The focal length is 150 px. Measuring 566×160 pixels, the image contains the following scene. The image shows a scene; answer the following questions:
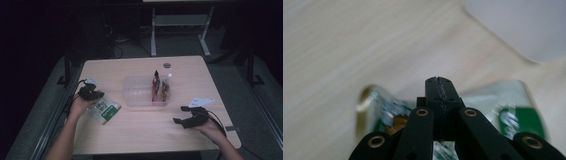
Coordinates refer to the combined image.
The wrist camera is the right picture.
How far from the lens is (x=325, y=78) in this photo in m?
0.164

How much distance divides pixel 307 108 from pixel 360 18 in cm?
12.7

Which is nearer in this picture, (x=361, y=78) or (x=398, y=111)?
(x=398, y=111)

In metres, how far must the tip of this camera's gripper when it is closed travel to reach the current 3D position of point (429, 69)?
0.059

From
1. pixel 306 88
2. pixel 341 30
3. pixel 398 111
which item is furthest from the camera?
pixel 341 30

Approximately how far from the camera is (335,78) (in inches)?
6.46

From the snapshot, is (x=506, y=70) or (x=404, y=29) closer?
(x=506, y=70)

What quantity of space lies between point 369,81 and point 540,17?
0.242 metres

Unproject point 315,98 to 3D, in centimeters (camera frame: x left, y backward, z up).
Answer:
(11.7, -15.5, -2.0)

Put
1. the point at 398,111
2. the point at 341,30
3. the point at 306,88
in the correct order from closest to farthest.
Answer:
the point at 398,111
the point at 306,88
the point at 341,30

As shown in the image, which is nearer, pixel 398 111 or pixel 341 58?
pixel 398 111

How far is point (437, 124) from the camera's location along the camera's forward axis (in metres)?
0.079

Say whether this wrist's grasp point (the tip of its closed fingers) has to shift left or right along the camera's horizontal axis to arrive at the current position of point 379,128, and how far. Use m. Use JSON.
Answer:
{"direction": "left", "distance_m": 0.047}

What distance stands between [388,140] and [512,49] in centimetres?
18.6

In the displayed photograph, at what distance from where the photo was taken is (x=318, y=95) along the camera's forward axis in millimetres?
157

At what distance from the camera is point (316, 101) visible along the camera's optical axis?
0.506ft

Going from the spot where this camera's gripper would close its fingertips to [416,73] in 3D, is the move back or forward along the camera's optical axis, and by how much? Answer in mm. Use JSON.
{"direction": "forward", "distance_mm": 53}

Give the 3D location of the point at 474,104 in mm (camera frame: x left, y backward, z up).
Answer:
(-50, -147, -24)

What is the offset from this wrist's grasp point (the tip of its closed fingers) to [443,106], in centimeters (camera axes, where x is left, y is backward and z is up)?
(-0.1, 3.5, -0.7)

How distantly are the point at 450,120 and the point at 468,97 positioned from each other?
0.082 metres

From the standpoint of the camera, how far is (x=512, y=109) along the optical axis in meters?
0.141

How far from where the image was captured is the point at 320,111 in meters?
0.150

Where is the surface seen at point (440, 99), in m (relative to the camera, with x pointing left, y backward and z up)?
(-0.009, -0.081, -0.010)

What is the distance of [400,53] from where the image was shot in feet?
0.579

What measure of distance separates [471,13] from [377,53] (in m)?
0.137

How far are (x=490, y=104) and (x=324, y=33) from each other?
0.715 ft

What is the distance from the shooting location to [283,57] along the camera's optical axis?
0.571ft
